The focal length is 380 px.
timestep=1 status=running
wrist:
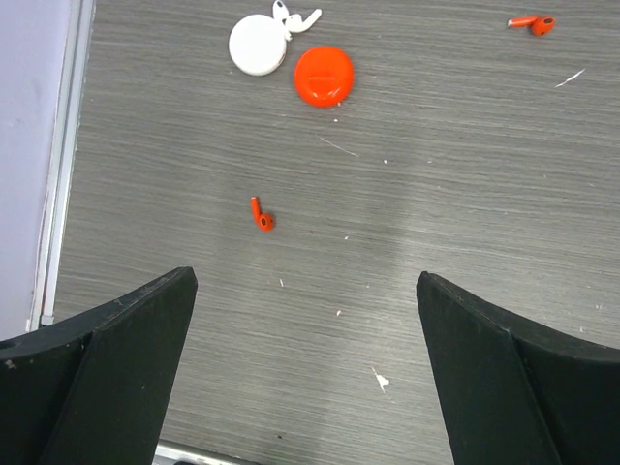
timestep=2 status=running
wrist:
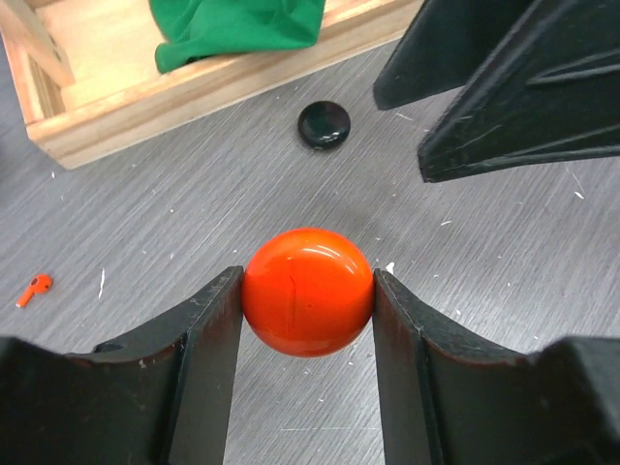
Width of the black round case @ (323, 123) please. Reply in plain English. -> Roughly 4.8 centimeters.
